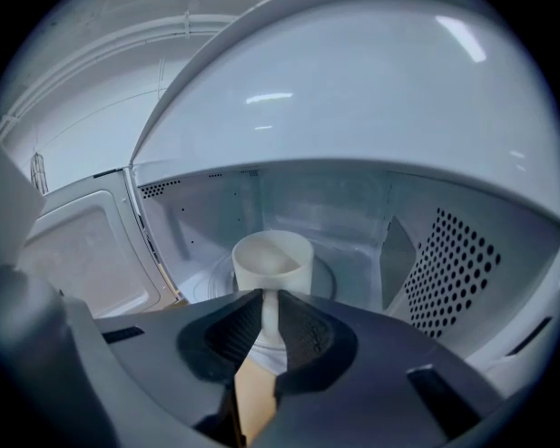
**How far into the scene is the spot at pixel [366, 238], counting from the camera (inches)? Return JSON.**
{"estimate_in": 10.4}

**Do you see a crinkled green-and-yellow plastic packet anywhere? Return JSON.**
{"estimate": false}

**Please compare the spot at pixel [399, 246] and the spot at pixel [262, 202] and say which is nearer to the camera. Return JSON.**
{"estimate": "spot at pixel [399, 246]"}

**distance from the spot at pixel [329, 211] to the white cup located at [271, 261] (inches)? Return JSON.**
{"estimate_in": 8.1}

